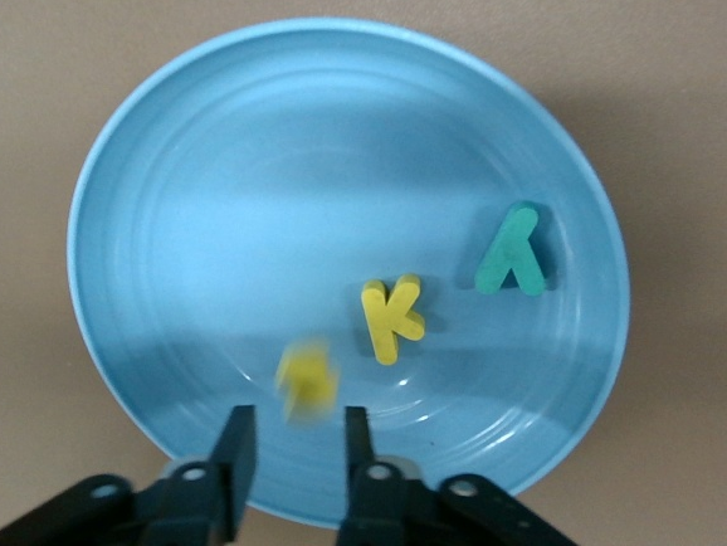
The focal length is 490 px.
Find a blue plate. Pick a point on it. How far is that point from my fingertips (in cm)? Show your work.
Where the fingertips would meet: pixel (297, 433), depth ≈ 16.4 cm
Blue plate: pixel (175, 195), depth ≈ 18.0 cm
Forward = object depth - fingertip depth = 18.0 - 16.4 = 1.6 cm
Right of the fingertips ≈ -4.6 cm
Down from the fingertips ≈ -8.2 cm
Straight-line distance = √(forward² + right² + down²) = √(1.6² + (-4.6)² + (-8.2)²) = 9.5 cm
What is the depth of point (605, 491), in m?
0.20
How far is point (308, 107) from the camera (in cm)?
16.1
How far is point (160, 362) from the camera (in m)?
0.20
